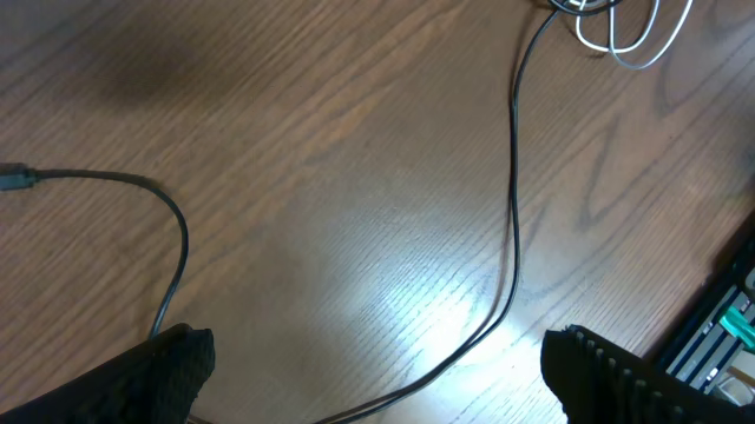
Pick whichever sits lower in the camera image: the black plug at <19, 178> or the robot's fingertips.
The robot's fingertips

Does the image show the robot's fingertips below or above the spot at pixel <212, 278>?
Below

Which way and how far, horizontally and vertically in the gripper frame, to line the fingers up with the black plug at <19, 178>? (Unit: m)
Left: 0.266 m; down: 0.028 m

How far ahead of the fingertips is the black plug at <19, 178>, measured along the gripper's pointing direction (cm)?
19.1 cm

